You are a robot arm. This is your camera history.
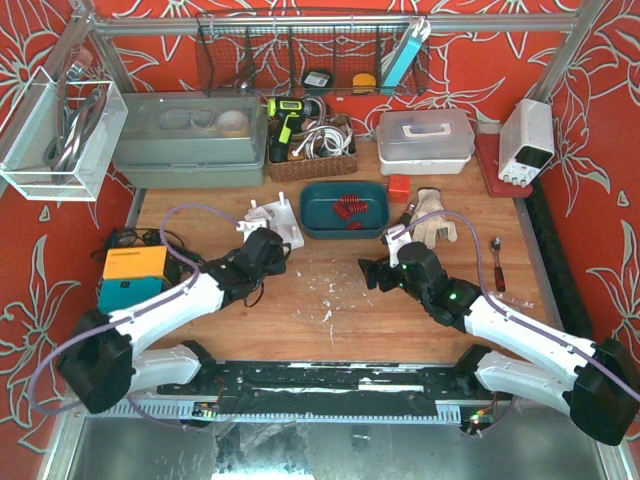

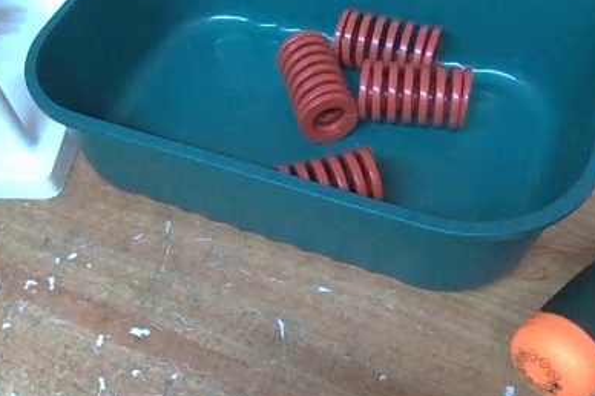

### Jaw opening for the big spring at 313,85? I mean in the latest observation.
Approx. 0.029 metres

